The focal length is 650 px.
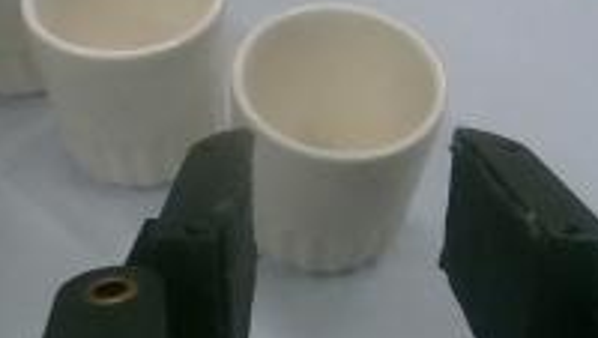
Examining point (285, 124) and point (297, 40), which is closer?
point (297, 40)

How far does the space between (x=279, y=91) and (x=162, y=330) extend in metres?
0.159

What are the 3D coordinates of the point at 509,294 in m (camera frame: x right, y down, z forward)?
(0.026, 0.015, 0.080)

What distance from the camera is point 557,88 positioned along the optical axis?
0.939ft

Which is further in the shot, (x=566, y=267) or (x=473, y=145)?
(x=473, y=145)

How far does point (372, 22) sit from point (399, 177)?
52mm

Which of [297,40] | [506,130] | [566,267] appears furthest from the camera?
[506,130]

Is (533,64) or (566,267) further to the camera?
(533,64)

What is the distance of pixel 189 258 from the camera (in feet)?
0.242

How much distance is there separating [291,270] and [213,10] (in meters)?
0.090

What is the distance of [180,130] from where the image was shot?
0.218 m

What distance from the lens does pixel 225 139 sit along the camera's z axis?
0.342ft

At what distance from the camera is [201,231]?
2.95 inches

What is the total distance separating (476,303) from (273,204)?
0.110 m

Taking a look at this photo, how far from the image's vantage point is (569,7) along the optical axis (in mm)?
322

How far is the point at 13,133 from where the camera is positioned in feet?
0.822

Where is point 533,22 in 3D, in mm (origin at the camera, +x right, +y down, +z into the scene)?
(114, -71, 313)

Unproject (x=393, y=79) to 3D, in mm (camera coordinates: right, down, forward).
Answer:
(30, -29, 208)

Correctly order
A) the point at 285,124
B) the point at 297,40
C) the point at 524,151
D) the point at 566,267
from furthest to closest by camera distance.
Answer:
1. the point at 285,124
2. the point at 297,40
3. the point at 524,151
4. the point at 566,267

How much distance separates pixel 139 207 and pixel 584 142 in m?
0.180

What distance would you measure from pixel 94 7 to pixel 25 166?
0.065m

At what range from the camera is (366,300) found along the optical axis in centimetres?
21.9

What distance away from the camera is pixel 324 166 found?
171 mm
